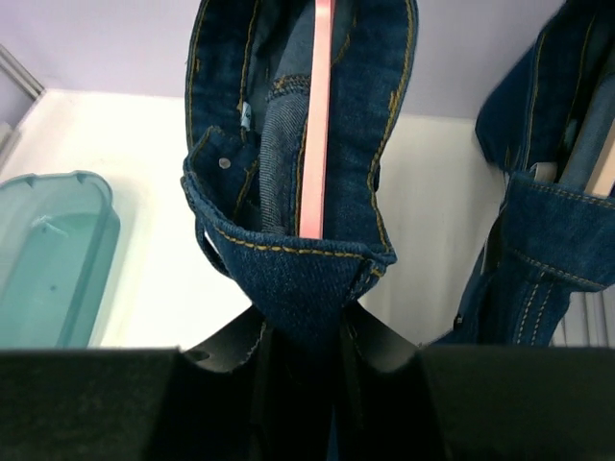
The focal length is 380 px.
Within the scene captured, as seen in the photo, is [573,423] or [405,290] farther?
[405,290]

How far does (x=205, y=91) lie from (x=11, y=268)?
0.71 meters

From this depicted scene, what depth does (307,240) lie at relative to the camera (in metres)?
0.10

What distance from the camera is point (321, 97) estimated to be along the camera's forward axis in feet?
0.43

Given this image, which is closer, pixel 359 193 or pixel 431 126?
pixel 359 193

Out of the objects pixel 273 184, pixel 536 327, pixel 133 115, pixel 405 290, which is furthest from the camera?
pixel 133 115

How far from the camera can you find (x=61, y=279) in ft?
2.12

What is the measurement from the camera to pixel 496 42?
55.6 cm

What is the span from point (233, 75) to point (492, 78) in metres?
0.59

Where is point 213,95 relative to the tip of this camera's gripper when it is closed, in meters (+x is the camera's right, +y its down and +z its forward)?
(-0.041, -0.080, 0.014)

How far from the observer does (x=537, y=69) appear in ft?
0.90

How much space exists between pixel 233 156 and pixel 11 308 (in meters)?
0.69

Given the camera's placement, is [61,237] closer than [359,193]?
No

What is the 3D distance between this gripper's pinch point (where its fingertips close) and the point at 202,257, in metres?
0.52

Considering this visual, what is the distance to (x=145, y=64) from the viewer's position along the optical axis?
75.8 cm

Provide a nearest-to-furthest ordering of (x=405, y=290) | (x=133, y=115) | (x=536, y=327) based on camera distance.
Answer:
(x=536, y=327) → (x=405, y=290) → (x=133, y=115)

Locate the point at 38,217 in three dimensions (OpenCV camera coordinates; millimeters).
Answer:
(-509, -32, 695)

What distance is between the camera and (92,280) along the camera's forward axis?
22.52 inches

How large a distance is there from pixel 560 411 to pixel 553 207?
0.17 metres

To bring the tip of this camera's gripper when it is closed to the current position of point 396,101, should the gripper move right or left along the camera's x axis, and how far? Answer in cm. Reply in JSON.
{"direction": "right", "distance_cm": 3.5}

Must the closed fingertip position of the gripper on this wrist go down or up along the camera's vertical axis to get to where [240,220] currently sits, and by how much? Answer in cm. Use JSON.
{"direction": "up", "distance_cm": 2.5}

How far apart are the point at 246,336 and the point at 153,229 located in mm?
646

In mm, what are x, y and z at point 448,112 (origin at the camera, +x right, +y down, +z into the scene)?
(255, -227, 698)

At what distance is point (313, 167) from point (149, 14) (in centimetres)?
69.5

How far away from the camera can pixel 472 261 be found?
0.57 meters

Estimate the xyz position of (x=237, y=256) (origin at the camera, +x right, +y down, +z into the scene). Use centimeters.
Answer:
(-1.9, 0.6, 9.9)

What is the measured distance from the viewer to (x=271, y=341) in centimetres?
8.4
